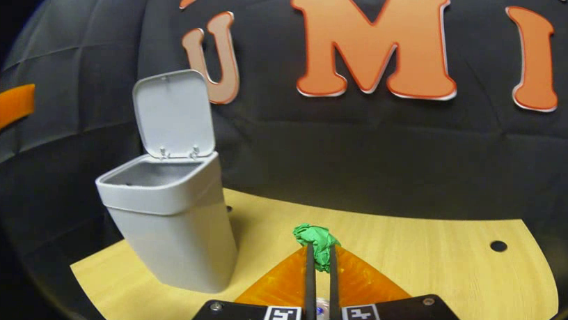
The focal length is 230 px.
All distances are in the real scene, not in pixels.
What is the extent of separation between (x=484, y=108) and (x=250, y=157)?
658mm

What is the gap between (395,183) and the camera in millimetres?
507

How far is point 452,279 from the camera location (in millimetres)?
295

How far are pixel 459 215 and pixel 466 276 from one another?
0.228 meters

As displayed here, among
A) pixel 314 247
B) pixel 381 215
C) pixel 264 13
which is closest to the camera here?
pixel 314 247

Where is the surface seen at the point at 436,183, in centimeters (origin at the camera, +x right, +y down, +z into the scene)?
(37.2, 7.0, 45.2)

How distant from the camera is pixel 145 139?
0.442 m

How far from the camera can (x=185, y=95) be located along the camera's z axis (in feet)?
1.330

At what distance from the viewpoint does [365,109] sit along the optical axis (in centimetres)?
45.6

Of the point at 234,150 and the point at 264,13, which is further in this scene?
the point at 234,150

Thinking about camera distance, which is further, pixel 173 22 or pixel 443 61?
pixel 173 22

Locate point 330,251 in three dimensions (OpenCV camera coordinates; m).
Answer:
(0.029, 0.069, 0.134)

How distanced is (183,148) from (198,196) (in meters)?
0.178

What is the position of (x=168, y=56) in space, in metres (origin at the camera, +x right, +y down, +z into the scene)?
(-0.450, -0.422, 0.667)

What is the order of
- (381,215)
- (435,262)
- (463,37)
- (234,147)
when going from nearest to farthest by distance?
1. (463,37)
2. (435,262)
3. (381,215)
4. (234,147)

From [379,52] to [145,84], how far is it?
500mm

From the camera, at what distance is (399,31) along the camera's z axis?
0.335 meters

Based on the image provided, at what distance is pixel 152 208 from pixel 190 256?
0.112 m

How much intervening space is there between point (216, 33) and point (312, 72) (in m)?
0.326

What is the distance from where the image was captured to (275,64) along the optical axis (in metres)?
0.512

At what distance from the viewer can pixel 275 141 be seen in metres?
0.615

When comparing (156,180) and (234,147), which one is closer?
(156,180)

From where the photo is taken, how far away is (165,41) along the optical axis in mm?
645
